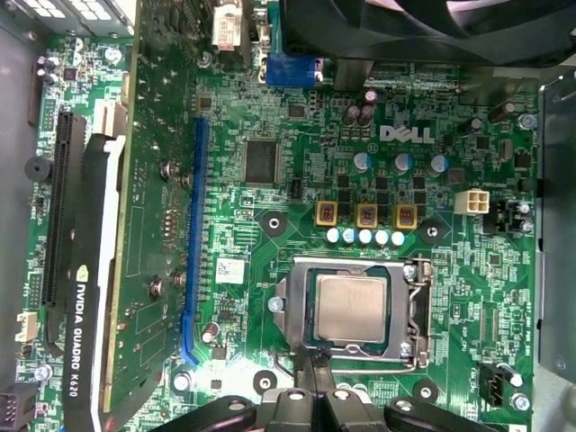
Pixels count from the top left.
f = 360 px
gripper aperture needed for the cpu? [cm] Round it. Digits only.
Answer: 3
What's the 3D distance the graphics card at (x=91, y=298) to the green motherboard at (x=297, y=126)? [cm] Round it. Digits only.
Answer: 12
